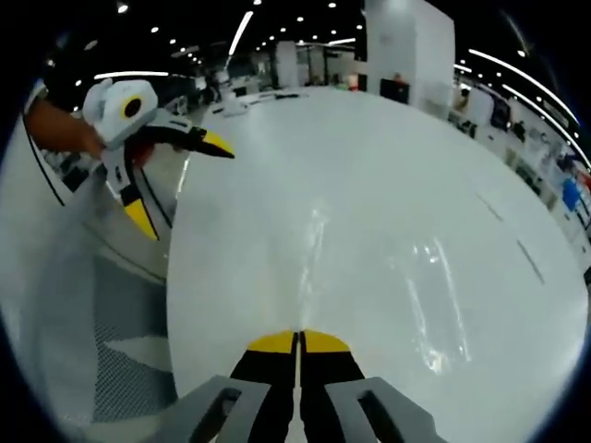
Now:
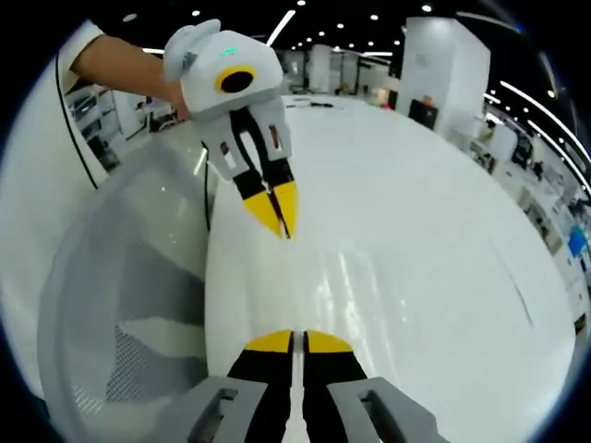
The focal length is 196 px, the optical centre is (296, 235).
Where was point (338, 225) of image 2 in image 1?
[297, 186]
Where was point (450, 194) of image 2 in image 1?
[420, 151]
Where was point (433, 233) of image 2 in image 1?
[402, 182]
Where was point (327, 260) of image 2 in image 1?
[285, 216]
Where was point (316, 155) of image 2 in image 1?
[279, 135]
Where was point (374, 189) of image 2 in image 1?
[336, 153]
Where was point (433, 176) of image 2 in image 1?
[402, 138]
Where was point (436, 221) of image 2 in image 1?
[405, 172]
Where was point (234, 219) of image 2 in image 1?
[198, 197]
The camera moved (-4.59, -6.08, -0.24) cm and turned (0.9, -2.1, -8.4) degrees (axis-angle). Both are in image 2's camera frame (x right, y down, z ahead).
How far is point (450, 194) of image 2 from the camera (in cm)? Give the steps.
In image 1: (420, 151)
Lens distortion: too large to triangulate
Depth ≈ 43.9 cm
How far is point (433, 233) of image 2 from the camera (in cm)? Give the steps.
In image 1: (402, 182)
Lens distortion: too large to triangulate
Depth ≈ 32.3 cm
